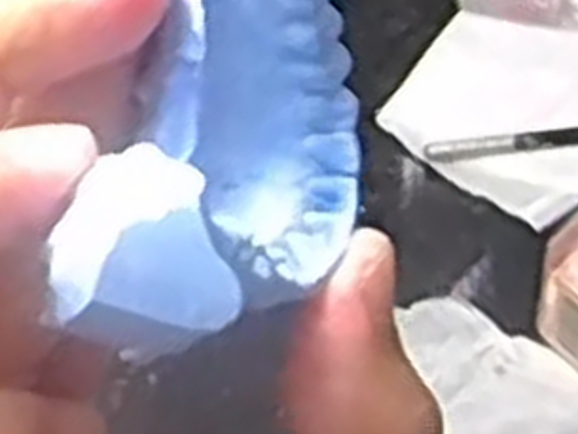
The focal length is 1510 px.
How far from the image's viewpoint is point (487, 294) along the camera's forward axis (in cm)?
44.7

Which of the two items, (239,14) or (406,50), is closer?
(239,14)

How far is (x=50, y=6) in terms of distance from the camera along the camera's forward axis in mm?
180

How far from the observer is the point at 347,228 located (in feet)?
0.672

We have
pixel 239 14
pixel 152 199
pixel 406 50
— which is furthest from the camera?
pixel 406 50

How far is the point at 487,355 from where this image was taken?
0.439m

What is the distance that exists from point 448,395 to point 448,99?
0.103 meters

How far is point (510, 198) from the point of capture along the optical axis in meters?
0.468

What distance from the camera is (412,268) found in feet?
1.500

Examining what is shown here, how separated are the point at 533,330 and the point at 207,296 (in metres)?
0.303

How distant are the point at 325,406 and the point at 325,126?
0.038m

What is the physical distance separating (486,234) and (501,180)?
0.071 feet

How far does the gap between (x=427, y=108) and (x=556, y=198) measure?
0.053 m

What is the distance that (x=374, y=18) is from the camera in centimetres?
51.8

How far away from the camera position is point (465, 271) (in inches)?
17.81

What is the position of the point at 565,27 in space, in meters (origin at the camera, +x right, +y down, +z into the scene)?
(0.093, -0.064, 0.500)

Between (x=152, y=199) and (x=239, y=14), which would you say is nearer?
(x=152, y=199)

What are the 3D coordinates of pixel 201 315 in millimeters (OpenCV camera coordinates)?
(-9, 10, 154)

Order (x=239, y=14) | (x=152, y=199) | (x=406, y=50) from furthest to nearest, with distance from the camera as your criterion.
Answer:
(x=406, y=50)
(x=239, y=14)
(x=152, y=199)

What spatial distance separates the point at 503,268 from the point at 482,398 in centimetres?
4.2

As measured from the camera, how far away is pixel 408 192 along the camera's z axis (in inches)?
18.64

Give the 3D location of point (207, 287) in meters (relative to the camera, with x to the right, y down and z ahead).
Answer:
(-0.008, 0.007, 0.153)
